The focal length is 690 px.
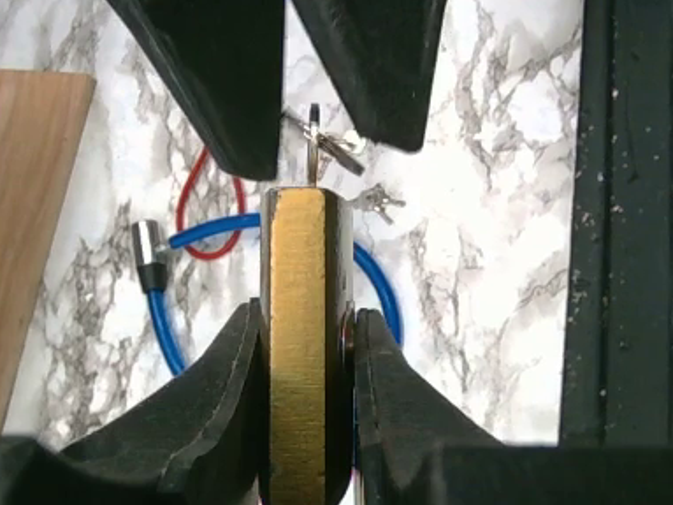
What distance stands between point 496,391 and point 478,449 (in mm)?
476

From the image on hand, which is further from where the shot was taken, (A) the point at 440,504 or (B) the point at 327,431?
(B) the point at 327,431

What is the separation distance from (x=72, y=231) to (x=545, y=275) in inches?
16.33

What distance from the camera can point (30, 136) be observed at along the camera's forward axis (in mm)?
653

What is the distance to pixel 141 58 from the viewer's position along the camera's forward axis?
64.8cm

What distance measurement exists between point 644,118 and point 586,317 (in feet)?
0.500

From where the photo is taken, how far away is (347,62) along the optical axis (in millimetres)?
113

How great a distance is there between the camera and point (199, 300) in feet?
1.887

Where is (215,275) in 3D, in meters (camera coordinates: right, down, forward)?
(-0.101, 0.019, 0.576)

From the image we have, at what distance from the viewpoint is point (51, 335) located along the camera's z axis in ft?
2.007

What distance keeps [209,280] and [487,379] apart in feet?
0.783

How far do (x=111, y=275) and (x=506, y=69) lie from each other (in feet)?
1.235

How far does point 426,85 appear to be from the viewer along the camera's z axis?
0.403 feet

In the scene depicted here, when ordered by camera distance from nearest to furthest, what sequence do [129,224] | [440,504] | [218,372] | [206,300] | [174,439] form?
[440,504] → [174,439] → [218,372] → [206,300] → [129,224]

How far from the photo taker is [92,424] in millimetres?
580

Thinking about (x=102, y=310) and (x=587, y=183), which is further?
(x=102, y=310)

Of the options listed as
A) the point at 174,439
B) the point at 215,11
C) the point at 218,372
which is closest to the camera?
the point at 174,439

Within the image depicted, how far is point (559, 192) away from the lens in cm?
50.5

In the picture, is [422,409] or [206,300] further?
[206,300]

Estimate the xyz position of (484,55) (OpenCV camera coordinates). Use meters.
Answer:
(0.118, -0.157, 0.545)

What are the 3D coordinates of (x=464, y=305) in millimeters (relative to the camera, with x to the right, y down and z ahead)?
(95, 39, 509)

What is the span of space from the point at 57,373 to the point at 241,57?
52.0 cm

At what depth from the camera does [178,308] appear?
22.80 inches
